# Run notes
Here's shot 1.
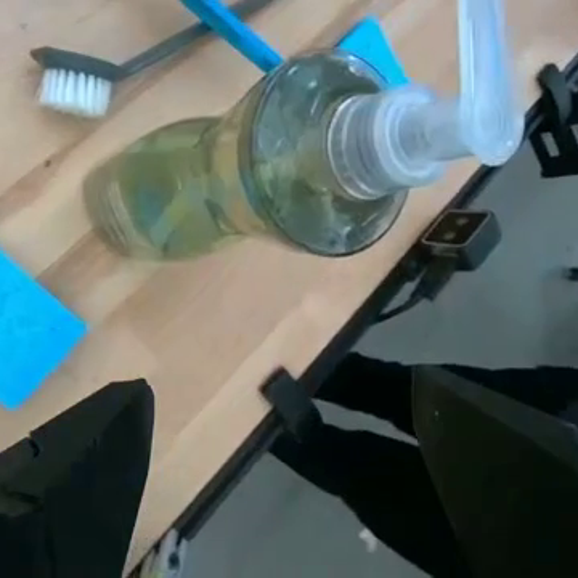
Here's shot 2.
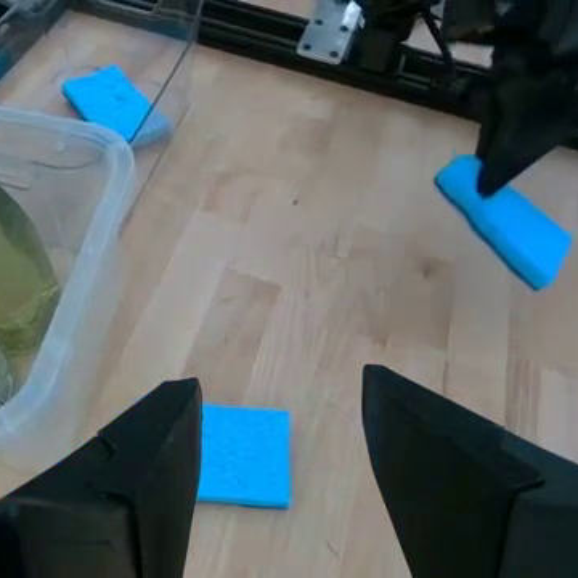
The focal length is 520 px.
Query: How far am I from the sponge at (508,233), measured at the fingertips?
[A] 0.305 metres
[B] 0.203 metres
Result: [A]
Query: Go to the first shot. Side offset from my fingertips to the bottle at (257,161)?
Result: Left by 0.002 metres
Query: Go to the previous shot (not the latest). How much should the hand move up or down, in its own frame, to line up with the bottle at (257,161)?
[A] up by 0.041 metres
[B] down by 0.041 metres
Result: [A]
